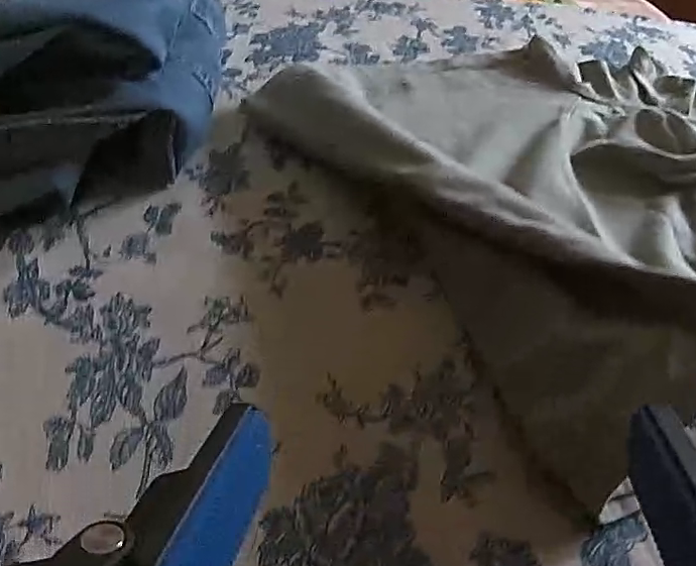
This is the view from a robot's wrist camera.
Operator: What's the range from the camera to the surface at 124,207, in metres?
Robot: Roughly 0.250 metres.
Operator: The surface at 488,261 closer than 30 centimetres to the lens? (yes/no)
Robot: Yes.
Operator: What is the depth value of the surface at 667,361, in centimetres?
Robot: About 16.2 centimetres from the camera.
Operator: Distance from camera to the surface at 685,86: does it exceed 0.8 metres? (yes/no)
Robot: No.
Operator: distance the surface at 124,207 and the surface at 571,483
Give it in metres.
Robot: It comes to 0.200 metres.
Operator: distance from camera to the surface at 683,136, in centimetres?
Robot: Somewhere near 27.5 centimetres.
